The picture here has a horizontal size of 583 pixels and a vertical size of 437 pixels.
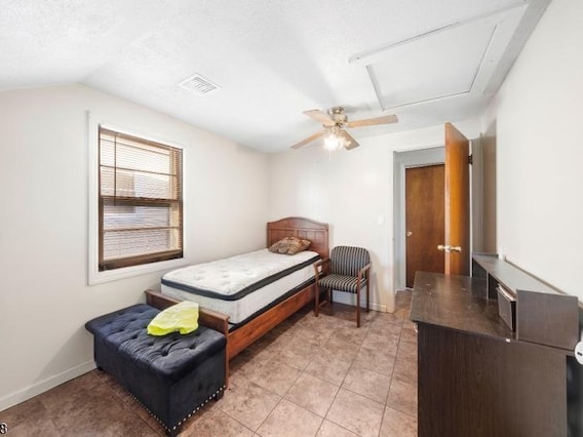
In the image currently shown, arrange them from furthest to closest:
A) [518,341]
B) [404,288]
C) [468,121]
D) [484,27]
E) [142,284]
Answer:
[404,288]
[468,121]
[142,284]
[484,27]
[518,341]

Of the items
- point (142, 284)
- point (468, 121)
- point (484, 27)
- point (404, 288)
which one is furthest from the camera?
point (404, 288)

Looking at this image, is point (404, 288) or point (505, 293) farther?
point (404, 288)

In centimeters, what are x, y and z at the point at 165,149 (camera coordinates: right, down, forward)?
(-146, -79, 266)

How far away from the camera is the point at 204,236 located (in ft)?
10.1

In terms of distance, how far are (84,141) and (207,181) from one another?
53.0 inches

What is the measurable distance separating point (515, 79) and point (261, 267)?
8.48 feet

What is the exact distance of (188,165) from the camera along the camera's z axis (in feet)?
9.33

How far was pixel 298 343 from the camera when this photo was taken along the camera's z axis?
8.17ft

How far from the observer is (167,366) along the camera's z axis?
138 centimetres

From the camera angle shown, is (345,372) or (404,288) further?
(404,288)

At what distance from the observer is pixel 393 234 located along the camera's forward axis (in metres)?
3.33

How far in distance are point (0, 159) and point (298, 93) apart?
2.28 meters

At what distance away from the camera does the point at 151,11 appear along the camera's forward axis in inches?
48.6

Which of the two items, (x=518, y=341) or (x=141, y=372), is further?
(x=141, y=372)

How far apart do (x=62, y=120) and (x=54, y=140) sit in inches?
6.8

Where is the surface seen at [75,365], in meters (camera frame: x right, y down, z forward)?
(-1.82, 1.23, 1.89)

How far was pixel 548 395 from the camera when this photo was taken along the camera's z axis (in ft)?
3.38

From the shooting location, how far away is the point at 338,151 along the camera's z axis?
11.9 feet

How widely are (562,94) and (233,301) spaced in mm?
2265

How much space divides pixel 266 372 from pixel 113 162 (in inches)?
94.5

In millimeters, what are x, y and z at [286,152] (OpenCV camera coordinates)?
(-102, -1142, 4111)

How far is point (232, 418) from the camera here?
157 centimetres
